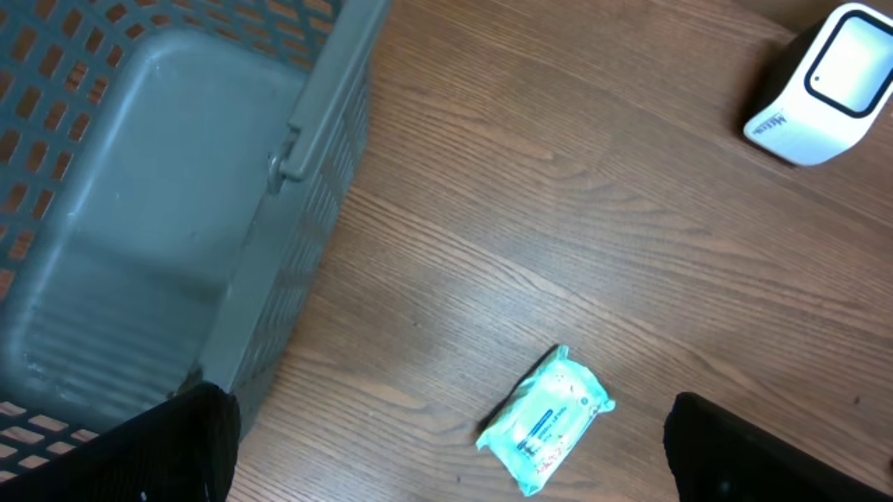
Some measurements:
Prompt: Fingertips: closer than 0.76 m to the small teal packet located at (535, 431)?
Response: Yes

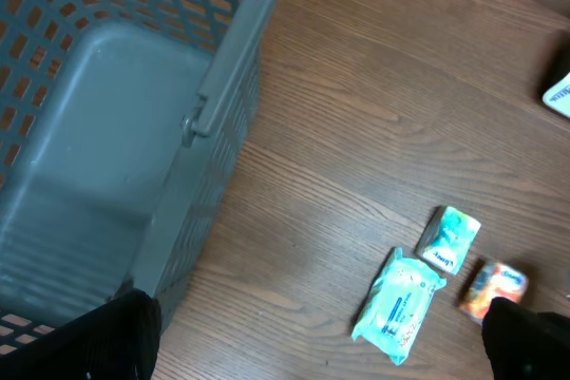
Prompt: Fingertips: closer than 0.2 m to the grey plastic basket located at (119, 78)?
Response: No

